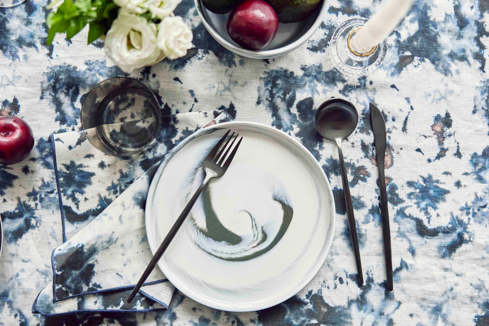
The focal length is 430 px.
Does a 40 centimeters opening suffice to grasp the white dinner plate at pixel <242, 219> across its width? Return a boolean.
True

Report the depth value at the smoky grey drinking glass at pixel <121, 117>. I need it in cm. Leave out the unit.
48.3

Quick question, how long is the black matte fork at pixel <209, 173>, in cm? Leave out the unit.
21.8

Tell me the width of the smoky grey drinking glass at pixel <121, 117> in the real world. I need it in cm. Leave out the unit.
8.8

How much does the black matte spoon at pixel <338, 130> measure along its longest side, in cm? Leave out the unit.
21.2

